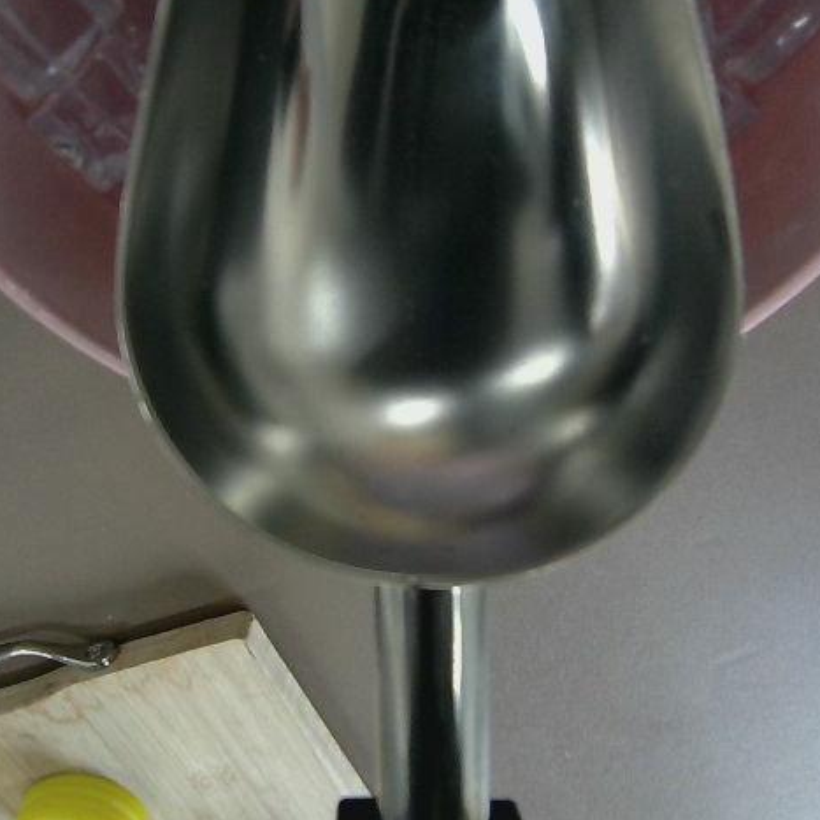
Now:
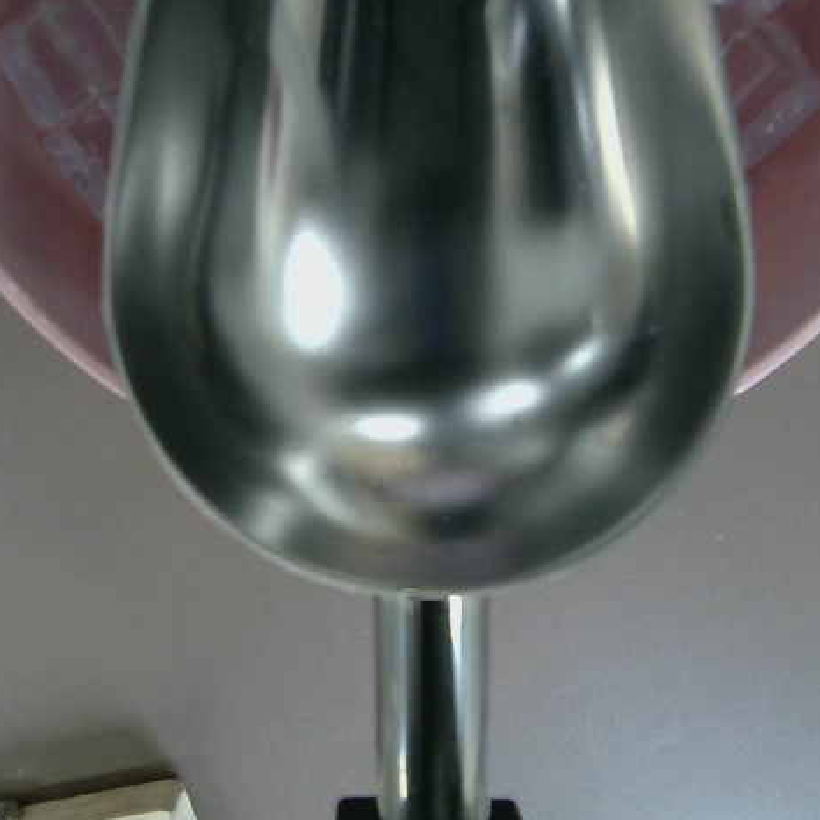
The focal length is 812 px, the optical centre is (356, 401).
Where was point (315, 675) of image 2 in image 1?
hidden
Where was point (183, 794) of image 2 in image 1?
[254, 622]
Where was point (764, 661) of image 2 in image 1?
[800, 453]
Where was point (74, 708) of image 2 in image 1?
[145, 559]
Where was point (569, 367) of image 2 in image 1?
moved
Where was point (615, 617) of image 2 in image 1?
hidden
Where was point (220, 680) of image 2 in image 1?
hidden
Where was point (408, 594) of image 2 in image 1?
moved
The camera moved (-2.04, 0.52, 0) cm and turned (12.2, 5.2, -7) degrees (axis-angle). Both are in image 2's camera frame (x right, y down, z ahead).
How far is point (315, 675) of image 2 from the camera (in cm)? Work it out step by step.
In image 1: hidden, so can't triangulate
Depth by eye ~ 28.5 cm
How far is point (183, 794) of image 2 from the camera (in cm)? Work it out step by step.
In image 1: (254, 622)
Lens distortion: small
Corrected for the turn = (254, 622) rotated by (-12.2, -5.2, 7) degrees = (125, 807)
Shift in x = 125 - 183 = -58 px
Pixels from centre = 125 - 356 = -231 px
Depth = (focal length * move right - pixels from centre * move ahead) / shift = (812 * (-2.04) - (-231) * 0) / (-58) = (-1656.48 - 0) / (-58) = -1656.48 / (-58) = 28.6 cm
